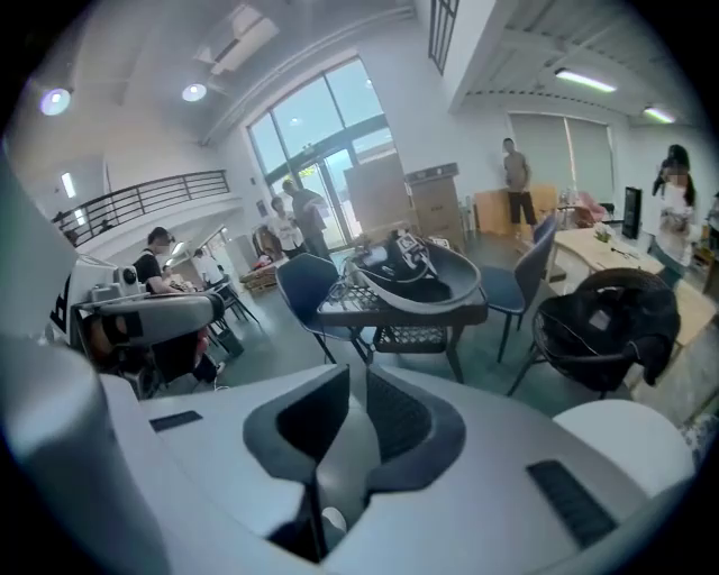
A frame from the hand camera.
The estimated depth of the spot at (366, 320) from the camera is 1.9 ft.
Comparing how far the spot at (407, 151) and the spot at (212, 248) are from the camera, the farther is the spot at (212, 248).
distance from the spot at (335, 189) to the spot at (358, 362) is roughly 12.7 ft
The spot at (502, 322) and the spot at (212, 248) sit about 22.8 ft from each other.
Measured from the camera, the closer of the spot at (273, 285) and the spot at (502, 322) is the spot at (502, 322).
